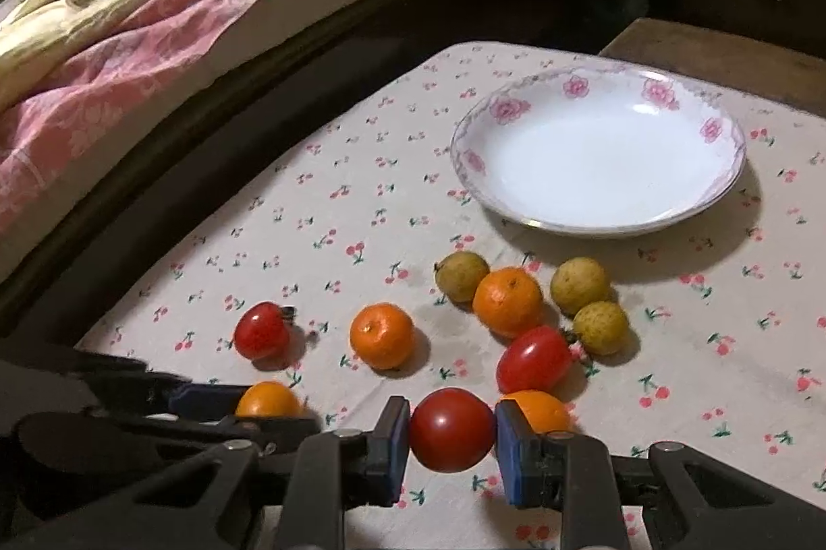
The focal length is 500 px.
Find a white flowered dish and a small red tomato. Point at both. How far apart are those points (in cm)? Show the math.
White flowered dish: pixel (615, 149), depth ≈ 32.1 cm
Small red tomato: pixel (262, 335), depth ≈ 26.6 cm
Difference across the image ≈ 24.8 cm
Depth difference = 32.1 − 26.6 = 5.5 cm
Distance = √(difference across the image² + depth difference²) = √(24.8² + 5.5²) = 25.4 cm
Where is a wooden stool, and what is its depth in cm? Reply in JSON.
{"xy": [814, 85], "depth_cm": 35.7}
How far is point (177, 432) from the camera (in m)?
0.153
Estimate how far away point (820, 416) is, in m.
0.178
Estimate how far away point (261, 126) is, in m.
0.417
